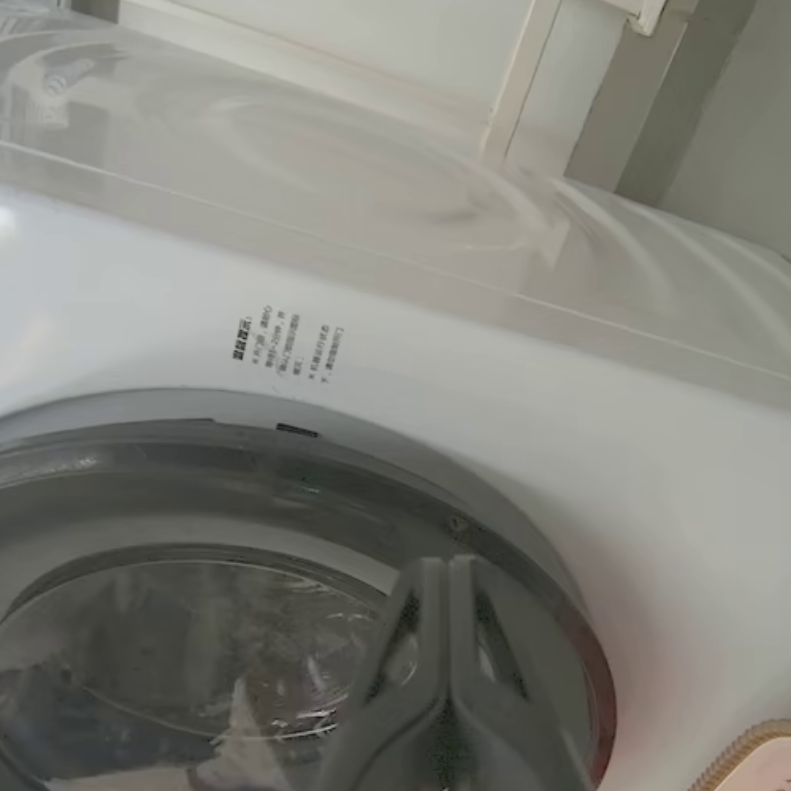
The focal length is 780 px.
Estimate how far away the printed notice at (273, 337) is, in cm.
33.1
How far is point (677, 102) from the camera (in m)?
0.928
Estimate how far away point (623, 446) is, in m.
0.374
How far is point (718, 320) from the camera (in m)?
0.443
